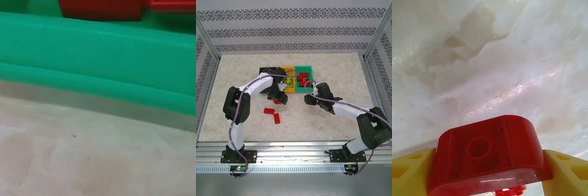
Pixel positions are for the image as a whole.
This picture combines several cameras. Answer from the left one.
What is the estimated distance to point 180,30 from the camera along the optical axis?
0.613 feet

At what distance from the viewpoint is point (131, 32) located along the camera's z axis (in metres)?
0.142

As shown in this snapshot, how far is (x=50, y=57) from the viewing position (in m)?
0.152

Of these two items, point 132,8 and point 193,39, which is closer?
point 193,39

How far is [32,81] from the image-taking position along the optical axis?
0.159 metres

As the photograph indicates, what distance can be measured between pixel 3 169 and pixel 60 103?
0.043m

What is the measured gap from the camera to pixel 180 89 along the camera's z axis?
14.2cm

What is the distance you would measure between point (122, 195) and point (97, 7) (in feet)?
0.288

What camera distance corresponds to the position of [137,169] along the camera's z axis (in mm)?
166

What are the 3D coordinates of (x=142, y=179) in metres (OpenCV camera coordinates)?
(0.019, 0.035, 0.164)

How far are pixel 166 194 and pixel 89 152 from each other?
1.51 inches

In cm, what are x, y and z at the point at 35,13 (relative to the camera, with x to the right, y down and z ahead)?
(-3.4, -4.4, 20.4)

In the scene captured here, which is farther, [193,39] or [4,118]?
[4,118]

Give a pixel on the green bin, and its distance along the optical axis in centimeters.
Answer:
(91, 54), 14.7 centimeters

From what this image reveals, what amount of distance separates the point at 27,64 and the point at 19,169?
52 millimetres

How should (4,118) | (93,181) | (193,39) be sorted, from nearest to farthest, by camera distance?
(193,39)
(93,181)
(4,118)

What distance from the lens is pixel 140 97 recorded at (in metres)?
0.148

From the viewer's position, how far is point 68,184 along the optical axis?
0.168m
